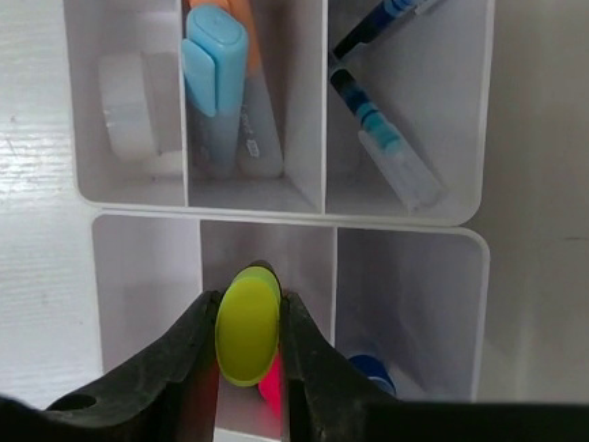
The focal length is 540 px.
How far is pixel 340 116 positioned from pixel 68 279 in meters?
0.18

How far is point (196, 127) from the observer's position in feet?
0.73

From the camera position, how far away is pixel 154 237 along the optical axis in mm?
294

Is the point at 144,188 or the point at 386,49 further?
the point at 144,188

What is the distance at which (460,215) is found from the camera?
0.18 metres

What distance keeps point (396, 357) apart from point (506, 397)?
0.13 meters

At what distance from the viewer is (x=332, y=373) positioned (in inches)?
3.49

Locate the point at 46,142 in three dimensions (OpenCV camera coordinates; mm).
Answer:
(-133, -42, 281)

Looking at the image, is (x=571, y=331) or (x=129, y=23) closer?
(x=129, y=23)

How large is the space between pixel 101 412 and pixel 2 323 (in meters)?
0.27

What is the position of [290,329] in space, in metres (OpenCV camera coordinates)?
(-0.001, 0.023, 0.112)

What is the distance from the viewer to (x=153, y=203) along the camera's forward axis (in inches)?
8.47

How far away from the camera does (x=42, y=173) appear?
283mm

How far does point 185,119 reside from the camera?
20.3 centimetres

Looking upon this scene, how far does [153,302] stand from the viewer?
0.986 ft

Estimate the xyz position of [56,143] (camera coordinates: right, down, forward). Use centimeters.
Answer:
(-12.8, -4.2, 28.2)

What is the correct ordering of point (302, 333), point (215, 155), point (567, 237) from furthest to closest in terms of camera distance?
point (567, 237)
point (215, 155)
point (302, 333)

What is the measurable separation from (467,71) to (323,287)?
0.316 ft

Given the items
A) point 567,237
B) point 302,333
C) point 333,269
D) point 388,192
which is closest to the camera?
point 302,333

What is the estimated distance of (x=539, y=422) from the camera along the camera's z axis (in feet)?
0.11

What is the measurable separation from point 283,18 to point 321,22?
60 millimetres

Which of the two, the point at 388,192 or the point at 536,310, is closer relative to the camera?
the point at 388,192

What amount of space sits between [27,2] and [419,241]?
22.7cm
